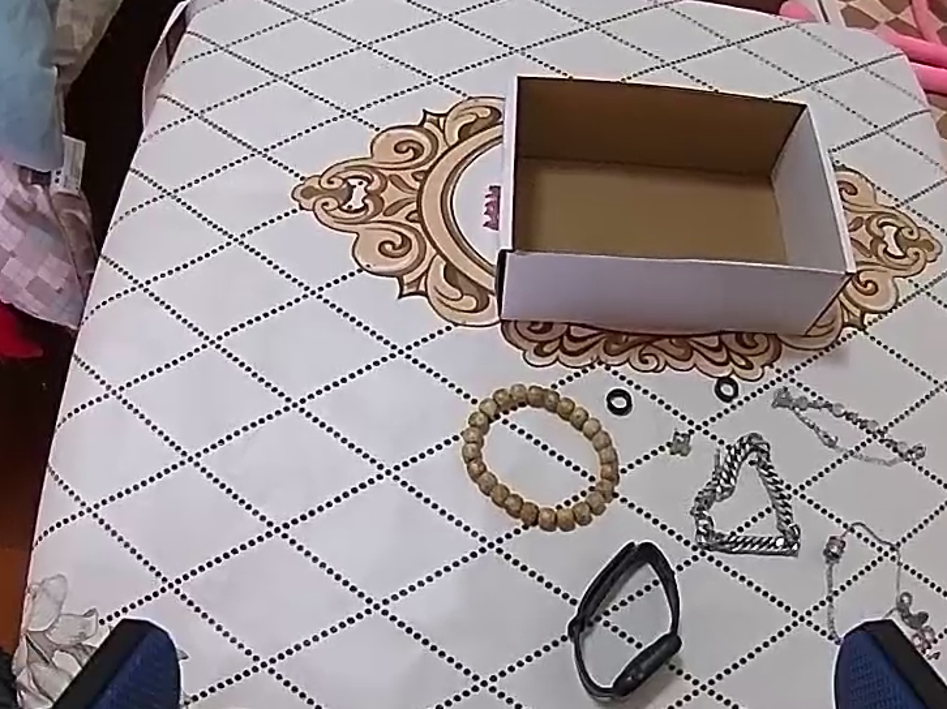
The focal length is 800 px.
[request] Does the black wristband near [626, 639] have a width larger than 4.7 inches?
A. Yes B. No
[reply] B.
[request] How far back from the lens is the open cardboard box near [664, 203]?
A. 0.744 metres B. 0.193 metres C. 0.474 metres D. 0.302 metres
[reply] C.
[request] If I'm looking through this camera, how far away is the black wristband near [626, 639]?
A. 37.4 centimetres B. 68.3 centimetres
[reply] A.
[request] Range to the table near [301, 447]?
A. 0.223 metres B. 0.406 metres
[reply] B.
